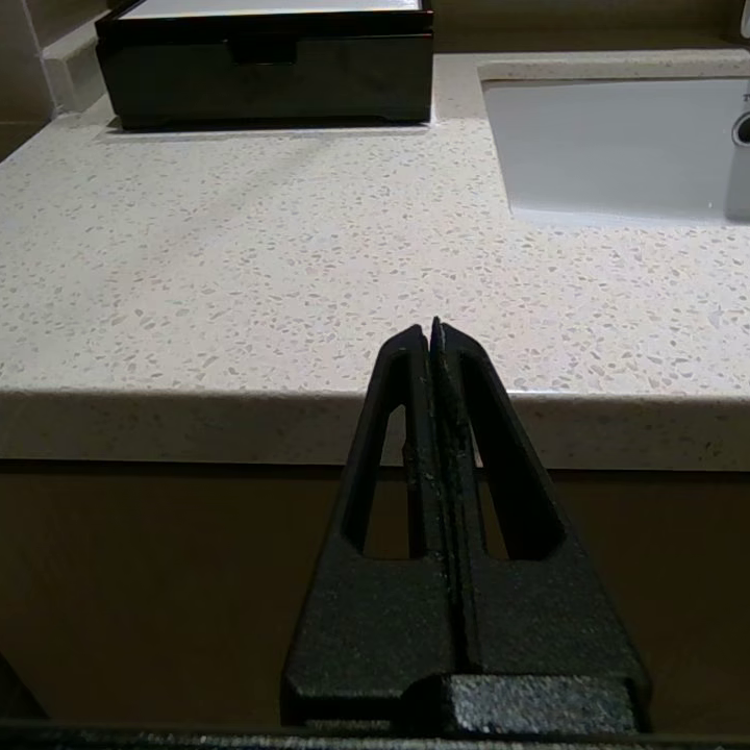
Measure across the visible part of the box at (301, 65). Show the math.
Physical span: about 21.3 cm
Opposite edges: (100, 65), (432, 65)
Span in the image = 432 - 100 = 332 px
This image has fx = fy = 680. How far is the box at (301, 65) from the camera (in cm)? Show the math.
Distance = focal length * physical span / span in the image = 680 * 21.3 / 332 = 43.6 cm
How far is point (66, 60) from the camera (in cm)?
47.2
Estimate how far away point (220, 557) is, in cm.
32.7
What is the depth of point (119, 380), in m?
0.257
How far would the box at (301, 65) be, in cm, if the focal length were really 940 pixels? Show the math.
Distance = focal length * physical span / span in the image = 940 * 21.3 / 332 = 60.3 cm
